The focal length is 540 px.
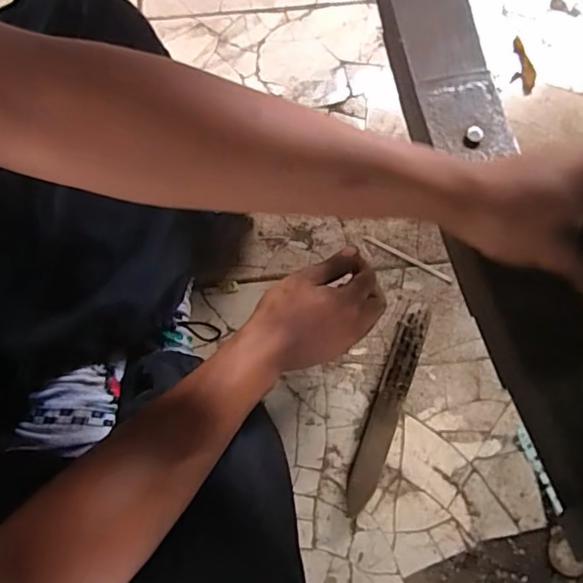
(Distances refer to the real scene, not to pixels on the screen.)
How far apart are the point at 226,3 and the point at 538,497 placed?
715 mm

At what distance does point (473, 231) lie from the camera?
325 millimetres

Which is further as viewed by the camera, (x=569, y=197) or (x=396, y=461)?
(x=396, y=461)

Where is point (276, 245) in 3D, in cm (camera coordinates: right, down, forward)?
(-1.8, -5.3, 63.4)

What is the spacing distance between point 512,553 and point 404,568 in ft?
0.361

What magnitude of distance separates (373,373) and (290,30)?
470mm

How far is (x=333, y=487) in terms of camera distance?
55.3cm

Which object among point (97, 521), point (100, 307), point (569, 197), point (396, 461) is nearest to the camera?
point (569, 197)

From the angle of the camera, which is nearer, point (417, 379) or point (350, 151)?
point (350, 151)

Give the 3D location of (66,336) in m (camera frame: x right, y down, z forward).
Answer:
(-0.190, 0.038, 0.456)

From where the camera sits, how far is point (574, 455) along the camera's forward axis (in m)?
0.318

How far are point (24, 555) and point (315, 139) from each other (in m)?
0.298

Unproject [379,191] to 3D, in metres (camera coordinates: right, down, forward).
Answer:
(0.052, -0.059, 0.320)

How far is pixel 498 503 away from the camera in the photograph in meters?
0.550

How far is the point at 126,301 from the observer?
47.0cm

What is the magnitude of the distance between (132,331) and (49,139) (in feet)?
0.683

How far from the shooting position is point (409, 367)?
0.568 meters

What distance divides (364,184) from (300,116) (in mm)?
56

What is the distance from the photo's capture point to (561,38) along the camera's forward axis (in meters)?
0.730

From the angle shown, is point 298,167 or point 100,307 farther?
point 100,307

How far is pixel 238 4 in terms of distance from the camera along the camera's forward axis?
29.01 inches

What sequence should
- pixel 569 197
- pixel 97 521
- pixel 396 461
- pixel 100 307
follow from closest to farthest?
pixel 569 197, pixel 97 521, pixel 100 307, pixel 396 461

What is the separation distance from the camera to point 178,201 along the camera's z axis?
340 millimetres
